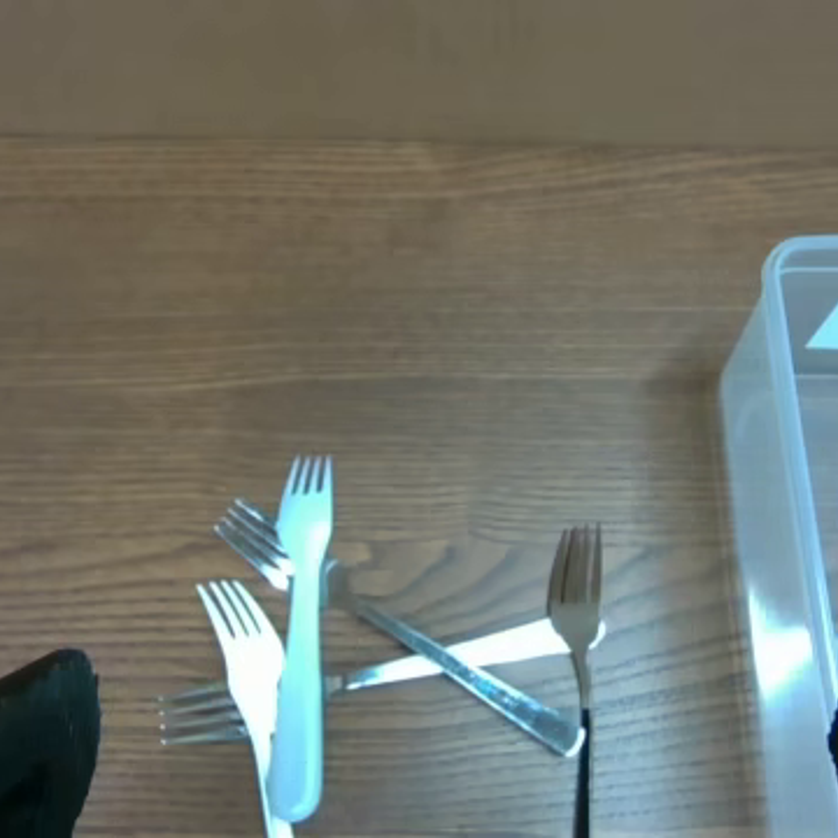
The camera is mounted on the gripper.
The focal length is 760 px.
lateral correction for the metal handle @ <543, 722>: Right
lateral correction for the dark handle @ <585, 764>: Right
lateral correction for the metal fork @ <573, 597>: Right
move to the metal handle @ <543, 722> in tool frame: Right 3.2 cm / down 19.0 cm / forward 16.6 cm
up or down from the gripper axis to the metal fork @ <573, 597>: Down
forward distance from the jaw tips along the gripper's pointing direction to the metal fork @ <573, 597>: 21.0 cm
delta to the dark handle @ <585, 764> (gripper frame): Right 4.9 cm / down 20.1 cm / forward 15.4 cm
